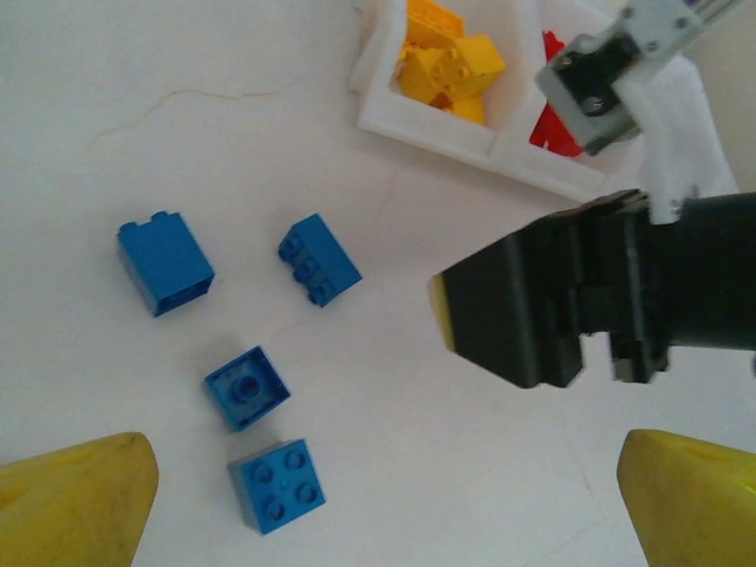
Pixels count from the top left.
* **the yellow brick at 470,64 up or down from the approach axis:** Up
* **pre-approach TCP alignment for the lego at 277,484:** Left: 1.9 inches, down: 4.0 inches
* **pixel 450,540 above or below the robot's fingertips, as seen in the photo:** Below
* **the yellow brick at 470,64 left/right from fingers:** Right: 2.5 inches
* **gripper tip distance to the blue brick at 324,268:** 7.0 inches
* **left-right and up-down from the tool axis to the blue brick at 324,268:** Left: 1.3 inches, down: 1.4 inches
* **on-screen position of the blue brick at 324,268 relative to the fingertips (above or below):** Above
